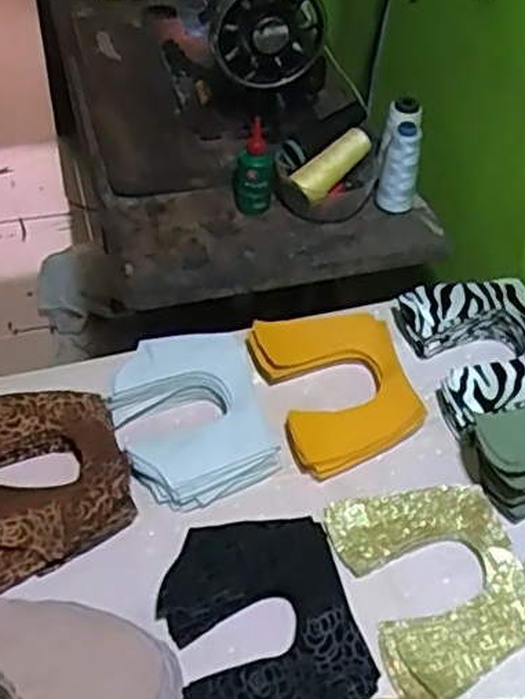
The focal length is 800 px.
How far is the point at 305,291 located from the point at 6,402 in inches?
13.92

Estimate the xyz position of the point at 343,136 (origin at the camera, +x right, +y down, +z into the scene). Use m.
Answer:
(0.098, -0.259, 0.944)

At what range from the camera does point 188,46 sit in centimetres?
118.3

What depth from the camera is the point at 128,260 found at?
896 mm

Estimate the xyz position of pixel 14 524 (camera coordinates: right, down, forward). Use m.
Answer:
(-0.185, 0.130, 0.630)

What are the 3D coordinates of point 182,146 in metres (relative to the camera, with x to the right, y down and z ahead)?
(-0.105, -0.266, 1.029)

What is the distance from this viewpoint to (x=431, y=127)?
3.294 feet

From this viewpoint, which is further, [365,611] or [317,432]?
[317,432]

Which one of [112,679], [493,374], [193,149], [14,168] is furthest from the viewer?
[14,168]

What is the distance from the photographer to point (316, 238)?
3.080ft

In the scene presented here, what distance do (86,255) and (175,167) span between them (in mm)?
819

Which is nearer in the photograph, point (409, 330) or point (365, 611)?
point (365, 611)

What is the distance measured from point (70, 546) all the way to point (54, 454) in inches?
4.19

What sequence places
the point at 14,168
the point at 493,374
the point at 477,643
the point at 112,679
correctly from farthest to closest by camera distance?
the point at 14,168
the point at 493,374
the point at 477,643
the point at 112,679

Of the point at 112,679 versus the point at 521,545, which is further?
the point at 521,545

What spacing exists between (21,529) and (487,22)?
71.8cm

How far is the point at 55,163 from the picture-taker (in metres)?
2.20

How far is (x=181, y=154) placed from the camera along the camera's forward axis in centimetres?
102.0

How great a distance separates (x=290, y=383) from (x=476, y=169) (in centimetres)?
38.6

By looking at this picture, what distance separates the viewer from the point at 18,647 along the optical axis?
1.799 feet

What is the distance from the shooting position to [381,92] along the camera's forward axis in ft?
3.60

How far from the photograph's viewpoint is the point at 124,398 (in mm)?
721

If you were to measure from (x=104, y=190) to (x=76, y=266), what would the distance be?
2.707 feet
